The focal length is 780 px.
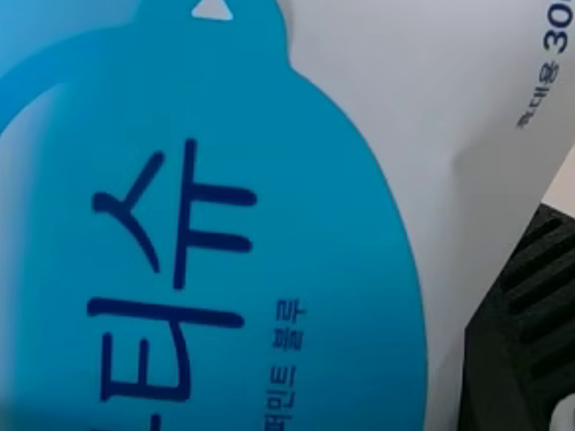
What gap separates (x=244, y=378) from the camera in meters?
0.073

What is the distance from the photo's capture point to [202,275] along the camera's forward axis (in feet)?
0.228

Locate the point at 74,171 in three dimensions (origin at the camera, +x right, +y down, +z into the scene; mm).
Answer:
(-18, -4, 66)

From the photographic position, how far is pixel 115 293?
69 millimetres

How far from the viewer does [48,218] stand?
0.067 m

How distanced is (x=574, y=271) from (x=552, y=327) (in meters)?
0.011

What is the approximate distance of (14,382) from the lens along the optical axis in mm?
71

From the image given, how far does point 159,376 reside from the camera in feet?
0.235

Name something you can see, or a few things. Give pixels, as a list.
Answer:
- blue-and-white wet wipes pack (184, 68)

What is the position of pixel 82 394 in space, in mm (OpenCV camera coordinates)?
(-19, 16, 72)

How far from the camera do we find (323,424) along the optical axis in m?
0.075

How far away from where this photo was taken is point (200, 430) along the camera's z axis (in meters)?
0.074
